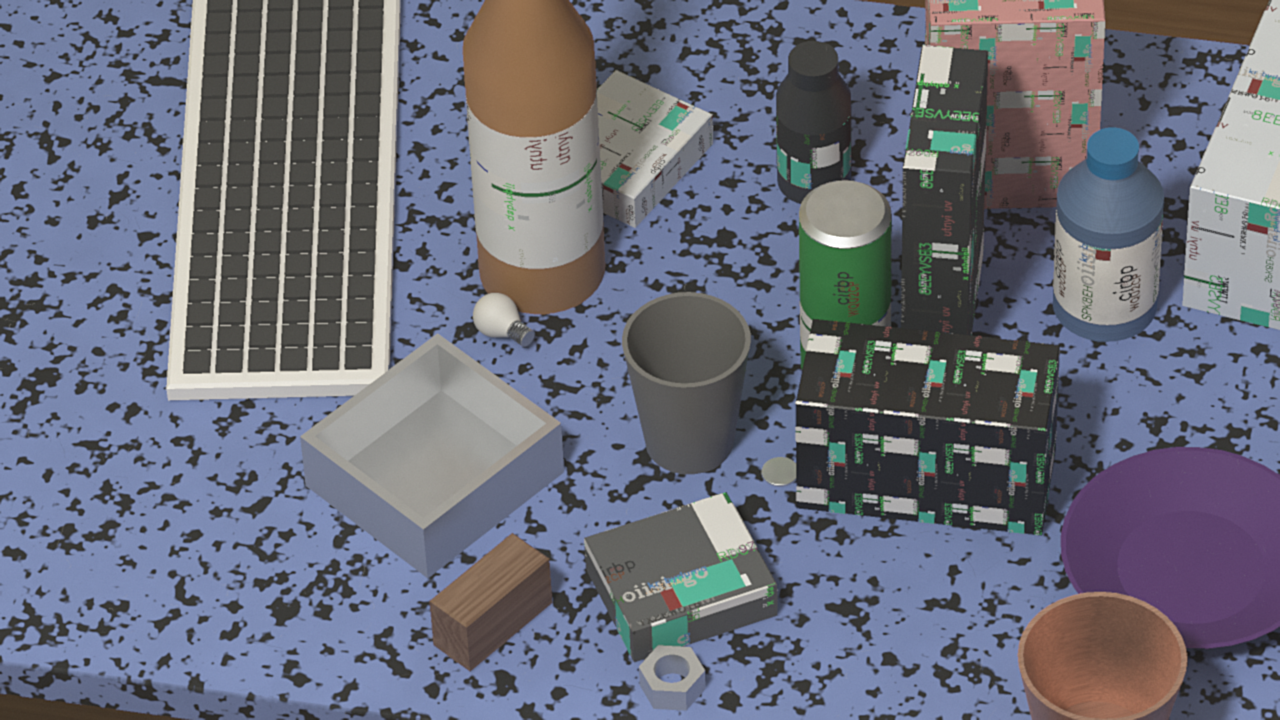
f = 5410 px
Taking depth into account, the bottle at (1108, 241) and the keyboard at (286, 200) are fifty-one centimetres apart.
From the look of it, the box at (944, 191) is three hundred six centimetres from the camera.
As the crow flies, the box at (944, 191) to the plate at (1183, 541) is twenty-four centimetres.
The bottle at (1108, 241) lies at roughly three hundred thirteen centimetres from the camera.
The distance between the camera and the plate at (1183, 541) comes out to three hundred eight centimetres.
